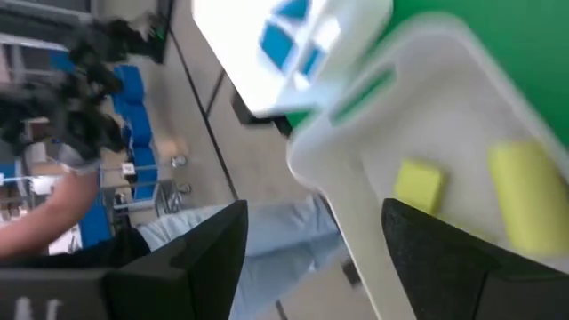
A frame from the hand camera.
Input: To drag the blue block at (277, 43) away from the yellow block at (528, 182), should I pull it rightward in the picture?
A: no
B: yes
Output: A: no
Input: If I tell someone to run a cable straight from the camera to one object, which needs more cable, the blue block at (277, 43) or the yellow block at (528, 182)?
A: the yellow block
B: the blue block
Output: B: the blue block
Input: To set a block down between the blue block at (277, 43) and the yellow block at (528, 182) in the image, which side of the blue block at (277, 43) should it go on, left or right?
A: left
B: right
Output: B: right
Input: In a depth image where larger numbers mean farther from the camera, which would have the larger value, the yellow block at (528, 182) or the blue block at (277, 43)?
A: the yellow block
B: the blue block
Output: B: the blue block
